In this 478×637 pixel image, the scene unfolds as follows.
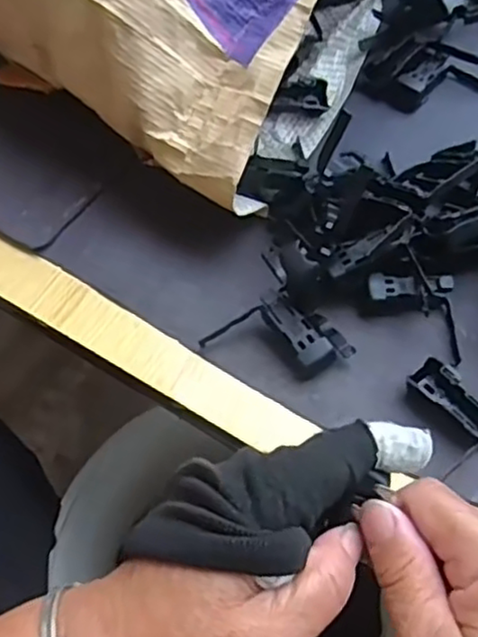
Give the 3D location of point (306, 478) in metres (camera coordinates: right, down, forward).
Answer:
(0.024, 0.056, 0.239)

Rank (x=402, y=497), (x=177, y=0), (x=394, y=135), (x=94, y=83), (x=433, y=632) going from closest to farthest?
1. (x=433, y=632)
2. (x=402, y=497)
3. (x=177, y=0)
4. (x=94, y=83)
5. (x=394, y=135)

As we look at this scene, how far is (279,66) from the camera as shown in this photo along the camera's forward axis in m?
0.339

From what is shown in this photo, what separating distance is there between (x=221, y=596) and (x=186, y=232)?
0.235 metres

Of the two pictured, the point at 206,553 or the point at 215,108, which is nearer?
the point at 206,553

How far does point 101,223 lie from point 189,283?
0.069 metres

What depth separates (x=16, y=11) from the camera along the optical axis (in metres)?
0.386

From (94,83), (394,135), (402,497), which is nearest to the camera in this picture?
(402,497)

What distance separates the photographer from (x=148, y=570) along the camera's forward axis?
0.235 metres

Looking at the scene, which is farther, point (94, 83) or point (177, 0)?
point (94, 83)

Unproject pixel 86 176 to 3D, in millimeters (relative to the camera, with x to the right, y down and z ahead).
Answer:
(-93, -86, 425)

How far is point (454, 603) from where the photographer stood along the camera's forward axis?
0.226m

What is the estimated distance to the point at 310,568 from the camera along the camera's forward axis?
23.6 cm

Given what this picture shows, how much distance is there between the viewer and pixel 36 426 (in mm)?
936

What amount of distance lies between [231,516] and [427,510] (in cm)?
7.1

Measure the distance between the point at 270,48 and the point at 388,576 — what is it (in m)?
0.250

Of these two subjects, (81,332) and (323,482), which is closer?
(323,482)

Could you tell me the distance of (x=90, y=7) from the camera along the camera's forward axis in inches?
13.72

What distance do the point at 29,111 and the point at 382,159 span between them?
9.09 inches

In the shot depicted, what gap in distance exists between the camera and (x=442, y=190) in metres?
0.352

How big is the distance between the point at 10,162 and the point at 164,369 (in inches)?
7.06

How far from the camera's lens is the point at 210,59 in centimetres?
35.9

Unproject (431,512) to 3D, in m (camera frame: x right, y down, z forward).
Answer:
(0.069, 0.069, 0.239)
